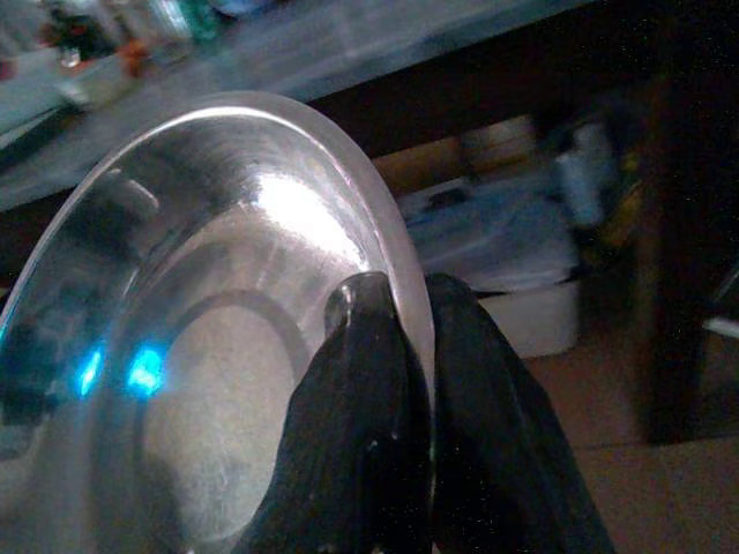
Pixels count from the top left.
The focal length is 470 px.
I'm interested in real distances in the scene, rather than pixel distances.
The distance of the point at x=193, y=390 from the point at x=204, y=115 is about 3 in.
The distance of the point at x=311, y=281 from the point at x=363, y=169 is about 2 in.
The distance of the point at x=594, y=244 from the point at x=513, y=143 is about 10 in.
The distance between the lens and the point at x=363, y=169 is 4 in.
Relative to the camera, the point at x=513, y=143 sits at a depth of 38 in.
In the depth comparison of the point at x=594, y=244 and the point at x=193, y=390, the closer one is the point at x=193, y=390.
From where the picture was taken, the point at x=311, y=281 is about 5 in away.
